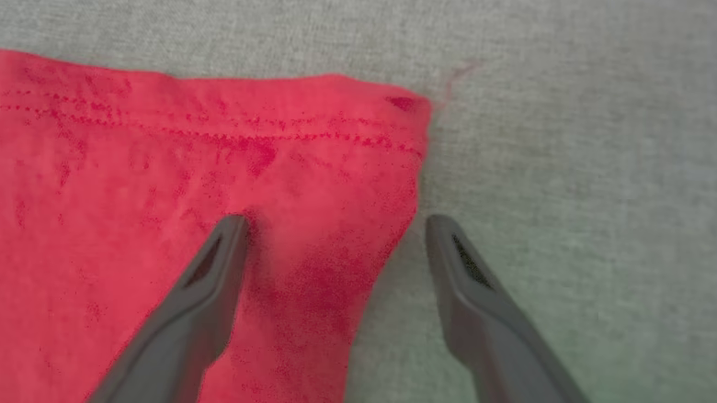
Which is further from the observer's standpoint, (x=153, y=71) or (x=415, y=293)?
(x=153, y=71)

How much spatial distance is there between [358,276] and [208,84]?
3.07 inches

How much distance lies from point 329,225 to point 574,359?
0.230 ft

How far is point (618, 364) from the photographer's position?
113 mm

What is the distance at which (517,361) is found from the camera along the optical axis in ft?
0.24

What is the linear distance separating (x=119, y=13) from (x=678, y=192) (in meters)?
0.19

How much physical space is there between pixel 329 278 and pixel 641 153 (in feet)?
0.30

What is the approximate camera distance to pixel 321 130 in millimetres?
131

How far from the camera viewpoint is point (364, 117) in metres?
0.13

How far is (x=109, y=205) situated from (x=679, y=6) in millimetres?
184

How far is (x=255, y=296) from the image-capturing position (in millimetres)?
119

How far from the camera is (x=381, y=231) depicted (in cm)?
12.1

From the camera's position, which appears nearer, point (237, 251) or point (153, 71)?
point (237, 251)

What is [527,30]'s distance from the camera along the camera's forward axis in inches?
5.50

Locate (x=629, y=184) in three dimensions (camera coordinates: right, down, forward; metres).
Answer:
(0.073, -0.005, 0.123)

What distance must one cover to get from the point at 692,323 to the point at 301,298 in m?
0.10

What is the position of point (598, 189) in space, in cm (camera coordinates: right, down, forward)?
(6.5, -0.3, 12.4)

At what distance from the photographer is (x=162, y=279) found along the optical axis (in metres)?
0.12

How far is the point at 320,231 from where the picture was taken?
4.72 inches

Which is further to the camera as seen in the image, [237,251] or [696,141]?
[696,141]

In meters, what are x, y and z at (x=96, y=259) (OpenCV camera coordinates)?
(-0.079, 0.017, 0.129)
